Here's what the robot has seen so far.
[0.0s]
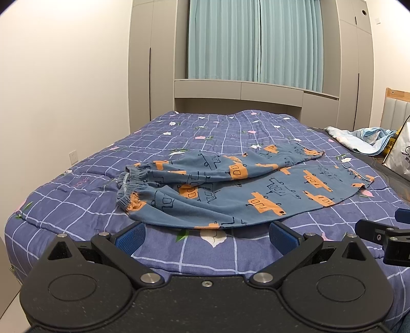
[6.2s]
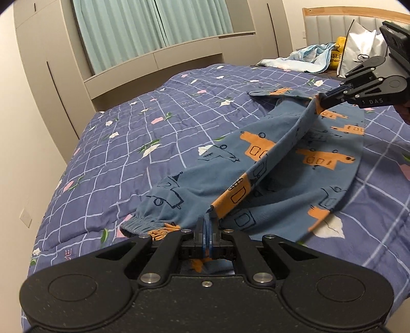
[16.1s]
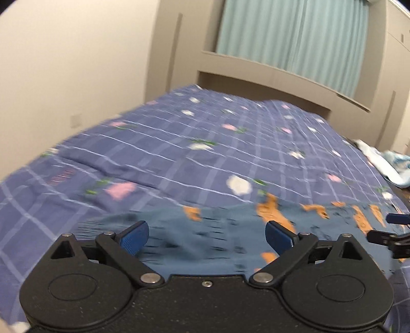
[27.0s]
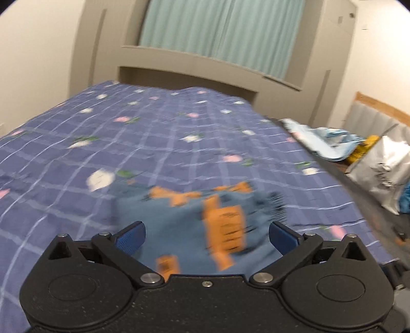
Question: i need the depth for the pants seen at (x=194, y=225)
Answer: 198 millimeters from the camera.

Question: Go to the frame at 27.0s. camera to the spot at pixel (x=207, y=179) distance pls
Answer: Looks like 350 millimeters.

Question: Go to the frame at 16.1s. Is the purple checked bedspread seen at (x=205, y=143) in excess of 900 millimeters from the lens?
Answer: No

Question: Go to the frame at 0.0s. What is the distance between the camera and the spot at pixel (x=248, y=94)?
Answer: 1836 millimeters from the camera.

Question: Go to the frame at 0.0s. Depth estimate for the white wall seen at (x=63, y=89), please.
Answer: 1014 millimeters from the camera.

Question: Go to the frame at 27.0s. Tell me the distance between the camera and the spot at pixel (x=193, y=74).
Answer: Roughly 1599 millimeters from the viewpoint.

